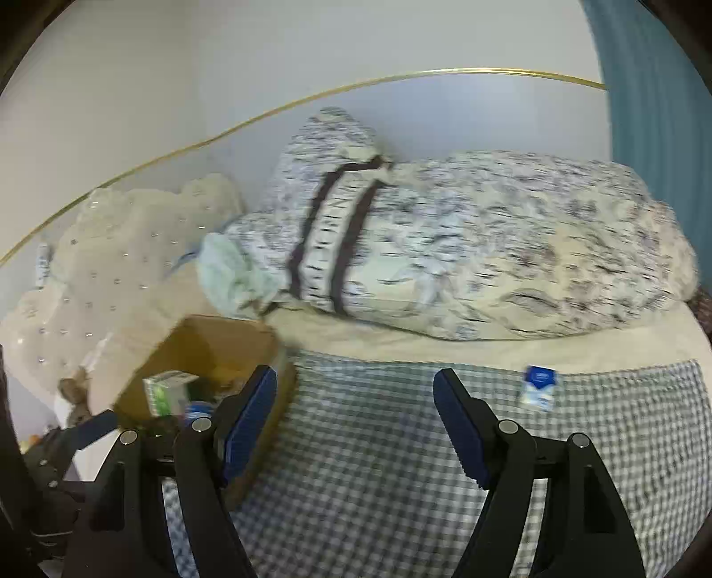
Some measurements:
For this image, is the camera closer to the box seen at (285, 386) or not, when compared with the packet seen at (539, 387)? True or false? False
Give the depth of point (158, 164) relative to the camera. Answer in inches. Roughly 41.7in.
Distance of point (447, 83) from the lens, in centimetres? 78.5cm from the camera.
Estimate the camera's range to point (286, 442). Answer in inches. About 15.3in.
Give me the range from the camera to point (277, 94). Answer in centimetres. The depth is 105.7cm.
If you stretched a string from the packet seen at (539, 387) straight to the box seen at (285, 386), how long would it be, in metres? Roughly 0.413m.
